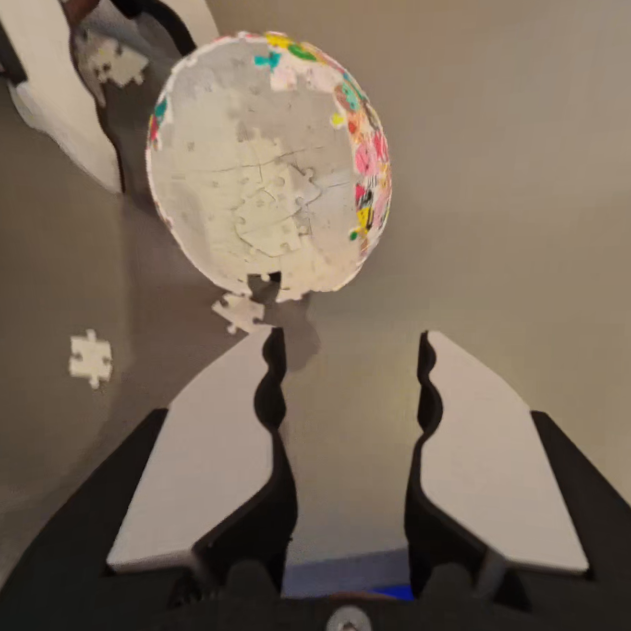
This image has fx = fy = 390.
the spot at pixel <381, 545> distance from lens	29.1 centimeters
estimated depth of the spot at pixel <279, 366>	12.6 centimeters
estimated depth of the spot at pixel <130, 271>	30.2 centimeters
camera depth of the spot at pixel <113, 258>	30.2 centimeters
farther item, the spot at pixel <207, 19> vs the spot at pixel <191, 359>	the spot at pixel <191, 359>
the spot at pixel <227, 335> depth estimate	29.9 centimeters
